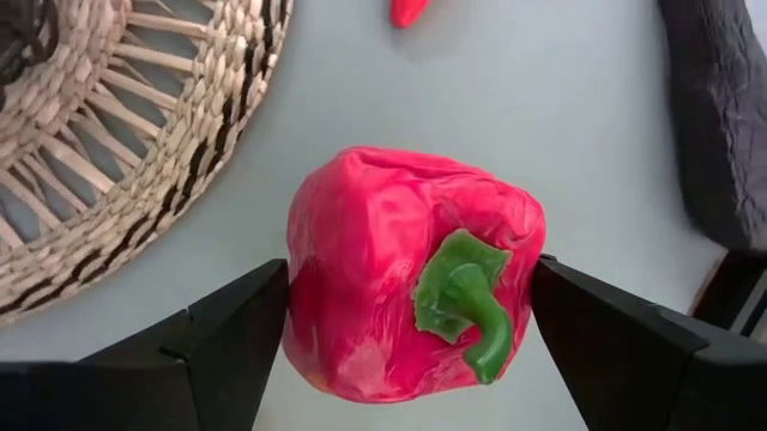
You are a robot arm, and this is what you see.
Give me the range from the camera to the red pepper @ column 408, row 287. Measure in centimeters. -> 8.5 cm
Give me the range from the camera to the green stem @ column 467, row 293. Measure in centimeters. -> 8.7 cm
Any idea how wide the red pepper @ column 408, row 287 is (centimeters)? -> 6.4 cm
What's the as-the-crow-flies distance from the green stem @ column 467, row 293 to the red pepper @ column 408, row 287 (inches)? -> 0.5 in
